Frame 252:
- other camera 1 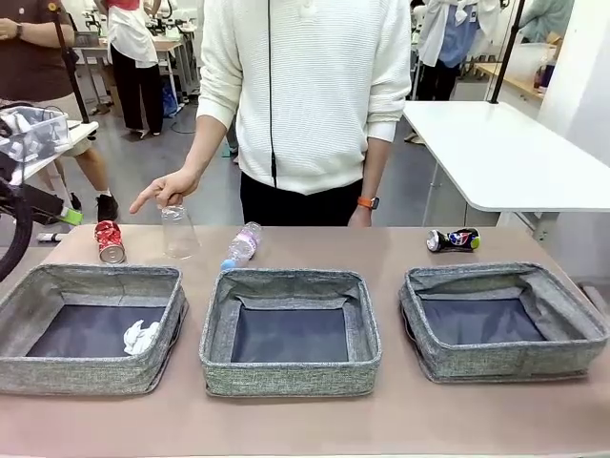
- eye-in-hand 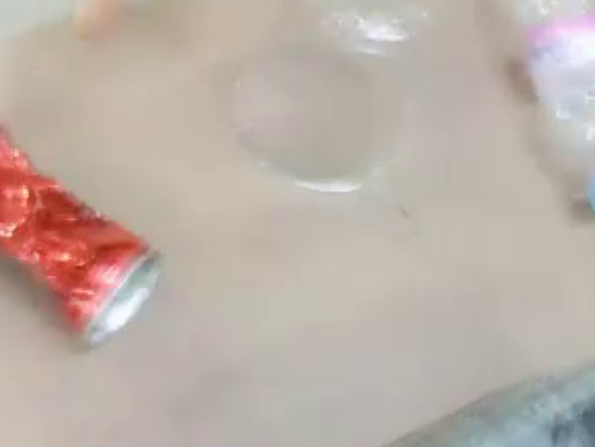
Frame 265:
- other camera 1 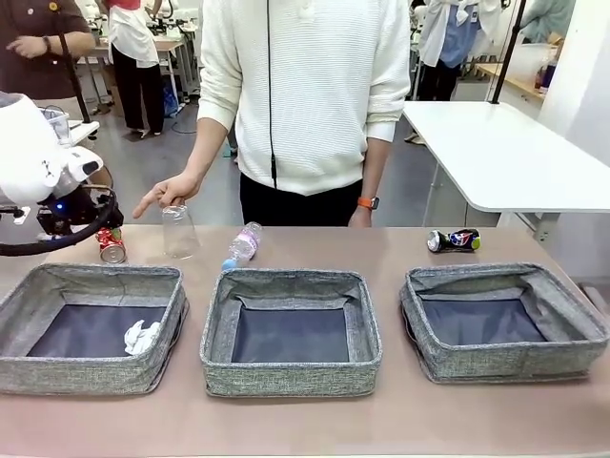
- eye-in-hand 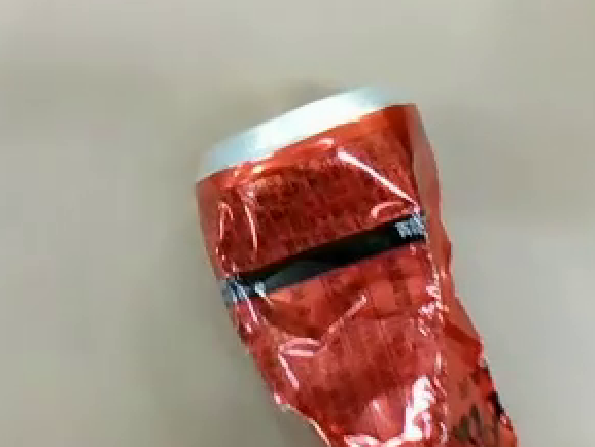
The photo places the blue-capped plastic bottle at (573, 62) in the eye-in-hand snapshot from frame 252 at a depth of 15.6 in.
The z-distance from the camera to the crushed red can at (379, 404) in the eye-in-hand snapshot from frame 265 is 5.8 in.
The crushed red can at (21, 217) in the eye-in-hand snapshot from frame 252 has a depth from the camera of 11.7 in.
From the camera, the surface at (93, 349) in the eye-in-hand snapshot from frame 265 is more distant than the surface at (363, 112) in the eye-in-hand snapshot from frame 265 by 1.6 in.
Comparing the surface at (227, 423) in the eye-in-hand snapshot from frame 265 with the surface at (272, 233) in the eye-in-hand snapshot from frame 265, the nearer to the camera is the surface at (272, 233) in the eye-in-hand snapshot from frame 265.
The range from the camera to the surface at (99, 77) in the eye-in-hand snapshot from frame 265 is 7.6 in.
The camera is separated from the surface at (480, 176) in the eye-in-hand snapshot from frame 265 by 7.6 in.
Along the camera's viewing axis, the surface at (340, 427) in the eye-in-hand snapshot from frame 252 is 13.3 in out.
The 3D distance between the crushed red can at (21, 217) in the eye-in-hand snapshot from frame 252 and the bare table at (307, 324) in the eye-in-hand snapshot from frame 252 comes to 5.6 in.
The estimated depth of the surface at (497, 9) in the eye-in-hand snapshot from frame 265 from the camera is 7.7 in.
